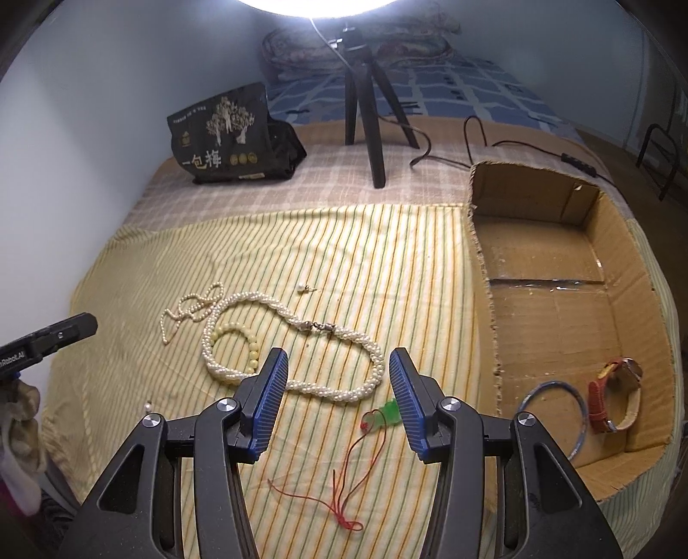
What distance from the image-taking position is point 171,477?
49mm

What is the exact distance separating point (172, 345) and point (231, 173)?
267 mm

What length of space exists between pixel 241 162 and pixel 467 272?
1.075 ft

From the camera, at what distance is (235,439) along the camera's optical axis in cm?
6.4

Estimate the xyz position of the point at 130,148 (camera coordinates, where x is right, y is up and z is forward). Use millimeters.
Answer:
(-485, 320, 411)

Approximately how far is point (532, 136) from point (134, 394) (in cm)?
70.6

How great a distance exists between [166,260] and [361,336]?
292 mm

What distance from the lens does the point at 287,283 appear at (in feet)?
0.809

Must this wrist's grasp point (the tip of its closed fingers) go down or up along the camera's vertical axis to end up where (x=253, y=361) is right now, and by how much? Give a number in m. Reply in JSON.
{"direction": "down", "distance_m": 0.026}

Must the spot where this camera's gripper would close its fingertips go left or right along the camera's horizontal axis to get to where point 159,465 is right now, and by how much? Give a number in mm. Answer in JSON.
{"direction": "left", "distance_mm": 49}

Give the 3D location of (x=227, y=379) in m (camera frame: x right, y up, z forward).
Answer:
(-0.095, -0.079, 0.201)

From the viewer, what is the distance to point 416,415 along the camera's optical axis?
0.242 ft

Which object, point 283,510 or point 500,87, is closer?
point 283,510

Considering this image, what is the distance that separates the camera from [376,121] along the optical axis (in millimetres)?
267

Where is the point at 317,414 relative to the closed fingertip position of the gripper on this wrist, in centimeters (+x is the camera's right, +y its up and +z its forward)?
(-1.6, -5.7, 4.7)

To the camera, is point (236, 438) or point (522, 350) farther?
point (522, 350)

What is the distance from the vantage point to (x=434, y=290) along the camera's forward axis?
210mm

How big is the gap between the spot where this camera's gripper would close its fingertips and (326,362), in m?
0.073

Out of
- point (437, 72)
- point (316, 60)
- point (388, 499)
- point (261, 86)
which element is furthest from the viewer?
point (316, 60)

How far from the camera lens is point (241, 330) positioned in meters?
0.223

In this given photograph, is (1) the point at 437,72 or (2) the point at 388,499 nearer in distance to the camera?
(2) the point at 388,499

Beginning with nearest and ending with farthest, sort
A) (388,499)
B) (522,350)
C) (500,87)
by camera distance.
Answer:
(388,499) < (522,350) < (500,87)

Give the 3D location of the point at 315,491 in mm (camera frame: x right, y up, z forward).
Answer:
(-16, -144, 145)

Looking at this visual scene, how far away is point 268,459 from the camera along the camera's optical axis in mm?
163

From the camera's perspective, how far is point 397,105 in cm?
28.8

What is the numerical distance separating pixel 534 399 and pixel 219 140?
475 mm

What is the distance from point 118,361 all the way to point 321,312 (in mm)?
277
